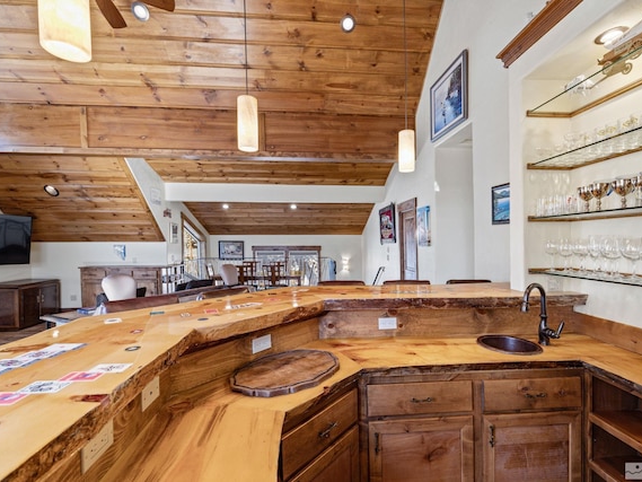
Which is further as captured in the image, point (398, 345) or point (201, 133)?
point (201, 133)

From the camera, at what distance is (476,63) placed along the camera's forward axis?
3.28 meters

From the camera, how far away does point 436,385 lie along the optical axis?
1.60 meters

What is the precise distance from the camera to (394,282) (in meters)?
3.15

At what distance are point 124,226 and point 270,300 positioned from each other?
5.65m

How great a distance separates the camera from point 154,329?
1.41m

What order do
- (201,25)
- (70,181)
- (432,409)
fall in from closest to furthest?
1. (432,409)
2. (201,25)
3. (70,181)

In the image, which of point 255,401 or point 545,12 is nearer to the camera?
point 255,401

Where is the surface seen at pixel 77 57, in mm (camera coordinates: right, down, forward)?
(-1017, -769, 1438)

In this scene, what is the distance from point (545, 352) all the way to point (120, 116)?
191 inches

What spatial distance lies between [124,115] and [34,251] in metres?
4.41

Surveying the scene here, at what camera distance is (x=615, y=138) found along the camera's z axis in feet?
5.37

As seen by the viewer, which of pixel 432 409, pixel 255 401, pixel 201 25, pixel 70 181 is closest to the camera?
pixel 255 401

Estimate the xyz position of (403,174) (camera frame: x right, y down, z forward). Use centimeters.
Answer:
(142, -115, 572)

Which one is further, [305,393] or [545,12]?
[545,12]

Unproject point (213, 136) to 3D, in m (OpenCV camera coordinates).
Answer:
(-1.34, -1.31, 4.24)

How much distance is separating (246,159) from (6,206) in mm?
4648

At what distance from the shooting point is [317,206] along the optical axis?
26.0 feet

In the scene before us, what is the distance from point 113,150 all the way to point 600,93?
15.4ft

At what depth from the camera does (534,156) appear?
2055 millimetres

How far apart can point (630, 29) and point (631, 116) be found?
39 cm

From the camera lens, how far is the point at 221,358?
1.52m

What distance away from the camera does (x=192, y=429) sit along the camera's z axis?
1136mm
